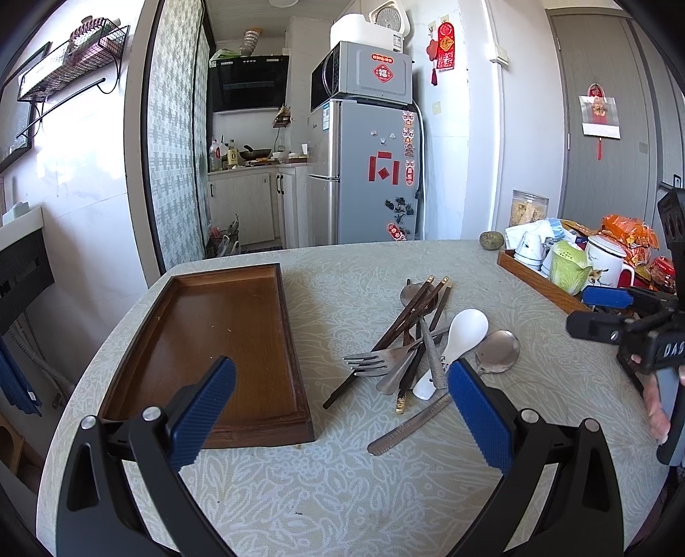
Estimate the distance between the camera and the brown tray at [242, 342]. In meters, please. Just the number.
0.250

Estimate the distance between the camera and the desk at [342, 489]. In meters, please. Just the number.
0.129

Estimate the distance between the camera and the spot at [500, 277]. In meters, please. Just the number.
0.412

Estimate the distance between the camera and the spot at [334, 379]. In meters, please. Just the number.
0.221

